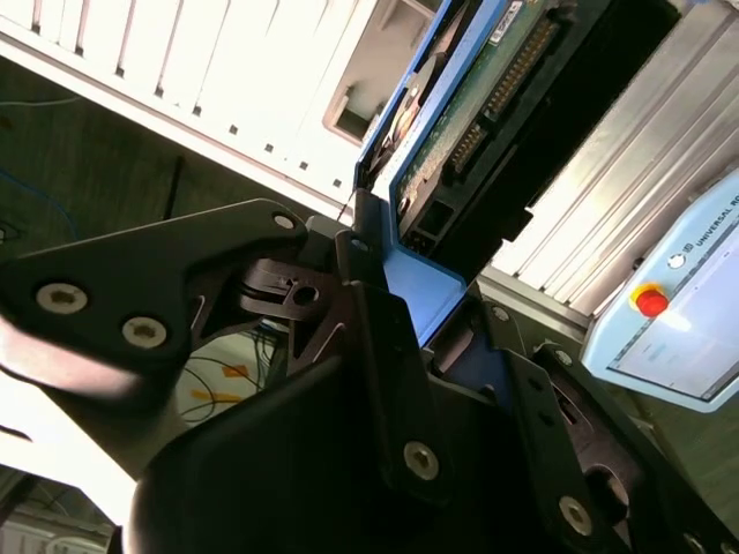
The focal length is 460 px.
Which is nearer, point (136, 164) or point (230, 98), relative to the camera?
point (230, 98)

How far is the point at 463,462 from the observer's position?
8.0 cm

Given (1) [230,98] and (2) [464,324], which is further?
(1) [230,98]

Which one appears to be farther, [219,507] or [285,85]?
[285,85]

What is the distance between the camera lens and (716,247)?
476 mm

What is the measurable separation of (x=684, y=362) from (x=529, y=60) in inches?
23.59

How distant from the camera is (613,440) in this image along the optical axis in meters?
0.10

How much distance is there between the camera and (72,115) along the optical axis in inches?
49.96

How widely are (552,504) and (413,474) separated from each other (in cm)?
2.5

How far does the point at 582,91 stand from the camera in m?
0.10

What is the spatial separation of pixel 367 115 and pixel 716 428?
2.12 metres

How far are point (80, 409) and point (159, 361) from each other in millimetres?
14

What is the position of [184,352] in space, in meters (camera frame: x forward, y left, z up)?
(0.071, 0.029, -0.012)

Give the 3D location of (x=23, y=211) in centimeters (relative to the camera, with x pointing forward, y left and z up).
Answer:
(143.6, 109.4, 19.8)

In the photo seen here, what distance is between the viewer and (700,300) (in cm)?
51.3

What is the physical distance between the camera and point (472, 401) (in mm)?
94

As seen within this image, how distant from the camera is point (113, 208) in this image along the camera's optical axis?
55.53 inches

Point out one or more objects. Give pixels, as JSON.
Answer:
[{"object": "disk", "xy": [475, 102]}]
